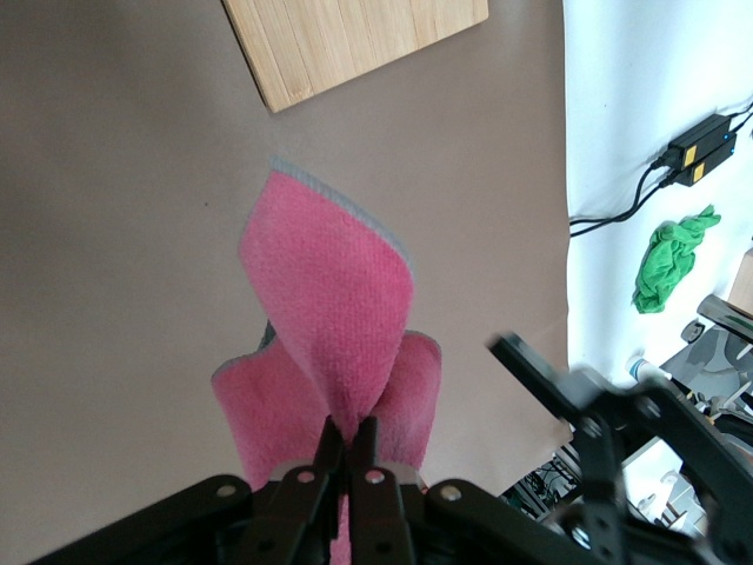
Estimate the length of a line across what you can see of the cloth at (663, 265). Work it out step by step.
True size ≈ 20.4 cm
Opposite edges: (638, 309), (692, 217)
Size in the image = √((692 - 638)² + (309 - 217)²) = 107 px
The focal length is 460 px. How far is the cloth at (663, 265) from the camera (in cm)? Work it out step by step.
Distance = focal length × true size / size in the image = 460 × 20.4 / 107 = 87.7 cm
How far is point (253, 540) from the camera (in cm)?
8.9
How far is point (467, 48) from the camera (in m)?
0.468
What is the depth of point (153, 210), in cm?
40.1
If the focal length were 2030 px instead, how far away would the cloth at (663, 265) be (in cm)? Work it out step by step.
Distance = focal length × true size / size in the image = 2030 × 20.4 / 107 = 387.0 cm
